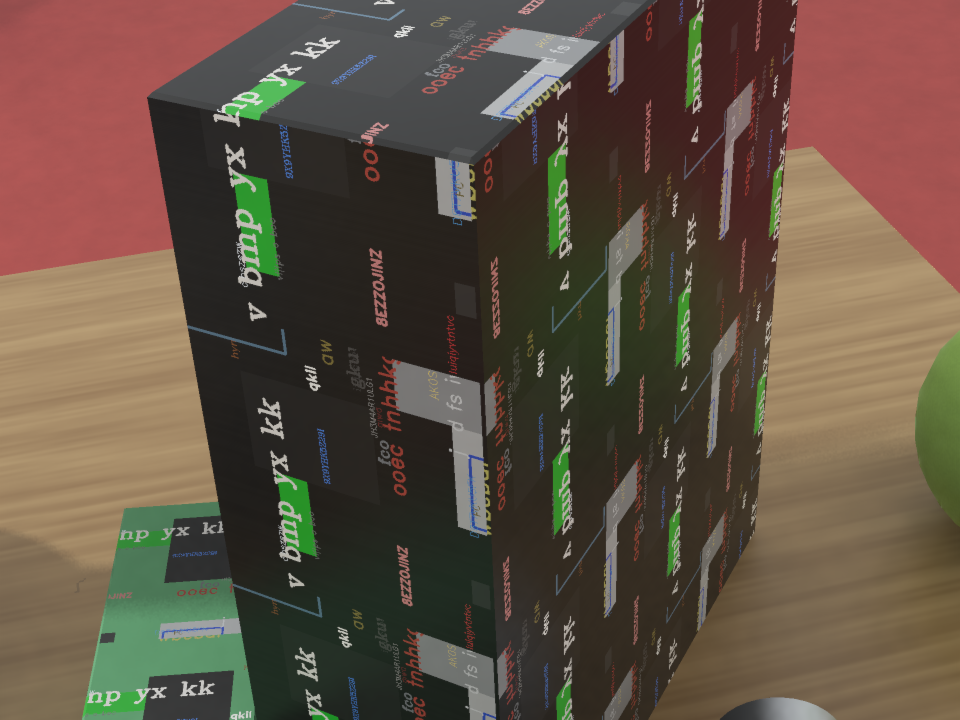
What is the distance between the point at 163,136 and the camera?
0.858ft

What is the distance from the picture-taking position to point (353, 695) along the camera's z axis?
32.2 centimetres

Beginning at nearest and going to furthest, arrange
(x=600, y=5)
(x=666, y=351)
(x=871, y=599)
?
(x=600, y=5) < (x=666, y=351) < (x=871, y=599)

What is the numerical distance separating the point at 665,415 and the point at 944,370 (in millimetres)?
121

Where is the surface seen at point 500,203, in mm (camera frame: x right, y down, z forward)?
(3, -25, 245)

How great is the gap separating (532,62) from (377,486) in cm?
8.2

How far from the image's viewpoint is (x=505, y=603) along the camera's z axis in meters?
0.290

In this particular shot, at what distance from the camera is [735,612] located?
43.7 cm

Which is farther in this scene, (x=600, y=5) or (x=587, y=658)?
(x=587, y=658)

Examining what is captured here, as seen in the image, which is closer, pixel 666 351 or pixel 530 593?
pixel 530 593

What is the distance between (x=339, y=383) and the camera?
273mm

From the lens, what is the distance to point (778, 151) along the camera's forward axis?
386mm

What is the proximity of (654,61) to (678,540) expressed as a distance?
0.467 ft

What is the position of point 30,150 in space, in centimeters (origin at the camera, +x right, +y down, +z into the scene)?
(-67.4, -31.4, 229.9)

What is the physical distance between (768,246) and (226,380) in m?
0.169

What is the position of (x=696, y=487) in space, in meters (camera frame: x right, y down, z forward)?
(0.055, 0.033, 0.393)

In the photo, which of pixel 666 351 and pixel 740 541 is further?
pixel 740 541

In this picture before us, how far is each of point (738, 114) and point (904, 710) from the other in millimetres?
167

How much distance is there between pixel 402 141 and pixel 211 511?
7.70 inches

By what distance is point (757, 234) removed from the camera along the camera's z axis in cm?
38.7

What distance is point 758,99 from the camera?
0.360 metres

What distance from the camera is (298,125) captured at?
0.246 meters

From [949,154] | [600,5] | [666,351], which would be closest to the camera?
[600,5]
